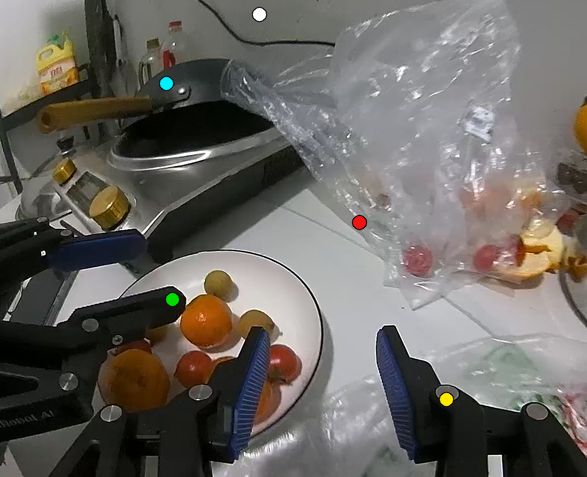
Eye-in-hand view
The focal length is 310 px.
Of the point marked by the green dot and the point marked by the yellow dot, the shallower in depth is the point marked by the yellow dot.
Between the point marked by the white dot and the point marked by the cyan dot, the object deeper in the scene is the point marked by the white dot.
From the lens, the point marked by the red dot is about 34cm away.
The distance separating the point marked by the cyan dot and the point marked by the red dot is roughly 36cm.
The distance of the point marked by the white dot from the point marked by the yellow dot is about 71cm.
